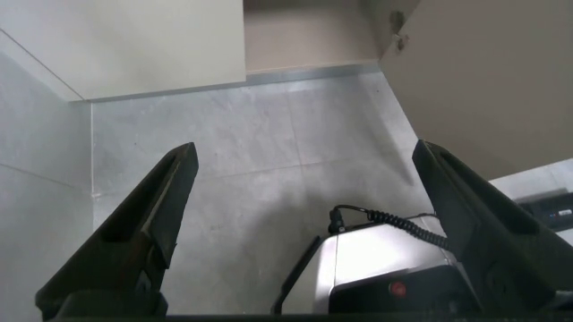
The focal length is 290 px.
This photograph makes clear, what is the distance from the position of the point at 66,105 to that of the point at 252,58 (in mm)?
462

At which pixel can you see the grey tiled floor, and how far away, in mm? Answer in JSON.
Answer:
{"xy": [268, 142], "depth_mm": 840}

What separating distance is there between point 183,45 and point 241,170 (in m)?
0.348

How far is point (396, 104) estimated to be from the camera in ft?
3.003

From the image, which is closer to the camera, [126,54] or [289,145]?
[126,54]

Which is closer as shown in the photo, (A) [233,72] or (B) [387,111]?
(A) [233,72]

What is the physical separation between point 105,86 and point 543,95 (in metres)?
0.849

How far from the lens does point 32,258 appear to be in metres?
0.530

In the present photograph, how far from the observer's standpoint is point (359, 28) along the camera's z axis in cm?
83.1

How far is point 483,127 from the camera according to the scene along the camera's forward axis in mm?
570

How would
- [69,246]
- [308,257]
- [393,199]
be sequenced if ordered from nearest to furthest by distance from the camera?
[308,257] < [69,246] < [393,199]

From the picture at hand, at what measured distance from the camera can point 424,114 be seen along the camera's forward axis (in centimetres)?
70.8

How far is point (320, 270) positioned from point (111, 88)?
61.5 centimetres

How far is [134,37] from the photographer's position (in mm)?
546

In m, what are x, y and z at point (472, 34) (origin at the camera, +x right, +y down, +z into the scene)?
(0.347, -0.241, 0.532)

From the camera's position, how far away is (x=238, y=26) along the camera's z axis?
0.575m

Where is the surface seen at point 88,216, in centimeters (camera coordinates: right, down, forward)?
(-48.8, 12.8, 72.0)

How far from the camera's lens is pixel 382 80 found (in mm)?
936
